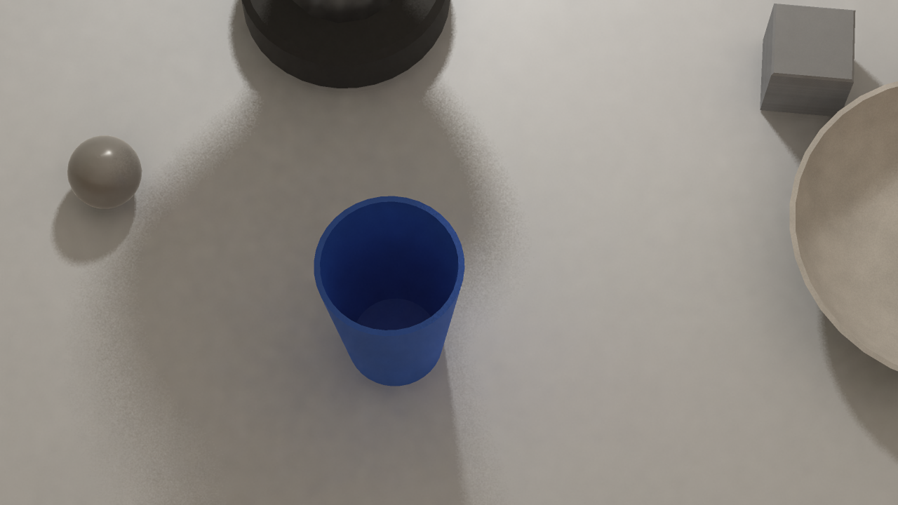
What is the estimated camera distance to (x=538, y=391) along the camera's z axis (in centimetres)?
105.0

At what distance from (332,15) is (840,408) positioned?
0.346 meters

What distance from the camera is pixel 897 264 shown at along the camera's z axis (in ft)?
3.520

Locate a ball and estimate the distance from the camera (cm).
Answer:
(104, 172), 105.7 cm

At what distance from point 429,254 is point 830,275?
21.9 centimetres

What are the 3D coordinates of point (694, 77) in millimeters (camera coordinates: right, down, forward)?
(138, -99, 1120)

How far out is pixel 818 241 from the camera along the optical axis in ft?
3.482

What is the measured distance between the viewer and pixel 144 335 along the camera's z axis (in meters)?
1.063

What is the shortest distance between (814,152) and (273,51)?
0.301m

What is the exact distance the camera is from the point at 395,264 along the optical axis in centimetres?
103.2

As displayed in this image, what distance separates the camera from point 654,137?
3.630 ft

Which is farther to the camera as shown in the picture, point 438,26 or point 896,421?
point 438,26

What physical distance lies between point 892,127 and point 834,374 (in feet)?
0.466

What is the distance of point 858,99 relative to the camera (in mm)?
1070

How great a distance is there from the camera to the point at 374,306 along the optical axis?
1.064 m

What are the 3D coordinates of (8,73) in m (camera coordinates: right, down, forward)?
(-0.249, -0.101, 1.122)
